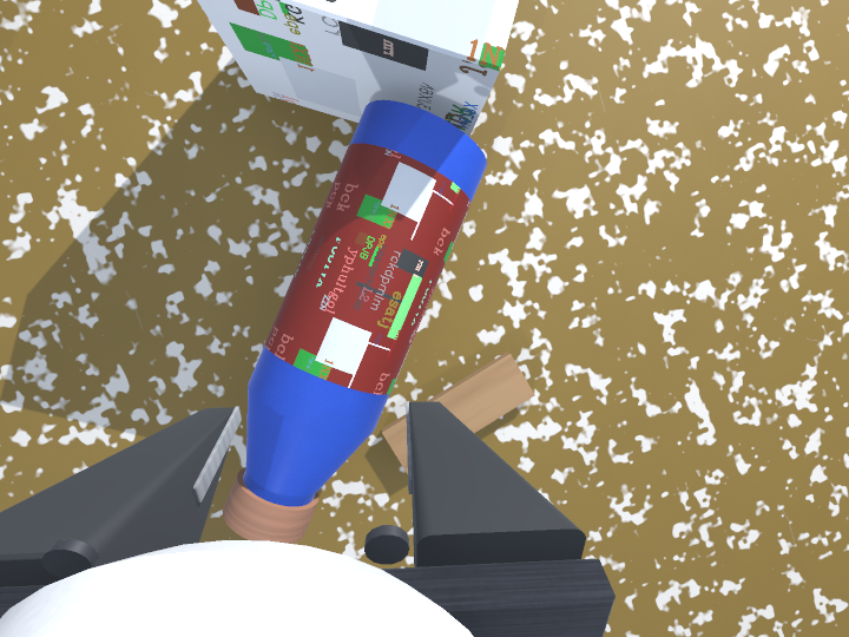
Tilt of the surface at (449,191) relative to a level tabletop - 39°
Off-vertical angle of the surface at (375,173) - 69°
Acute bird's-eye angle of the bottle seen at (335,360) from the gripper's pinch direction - 66°
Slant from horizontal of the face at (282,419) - 23°
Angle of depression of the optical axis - 85°
